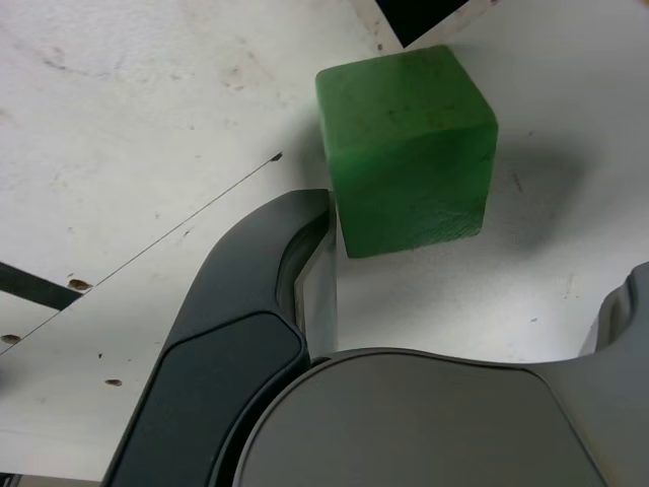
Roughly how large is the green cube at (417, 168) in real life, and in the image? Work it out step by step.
True span ≈ 5.3 cm
Edge pixels: (395, 55), (432, 242)
Apparent span = sqrt((432 - 395)^2 + (242 - 55)^2) = 191 px
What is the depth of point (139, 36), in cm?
10.2
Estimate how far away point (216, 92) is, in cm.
11.6
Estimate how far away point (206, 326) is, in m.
0.074
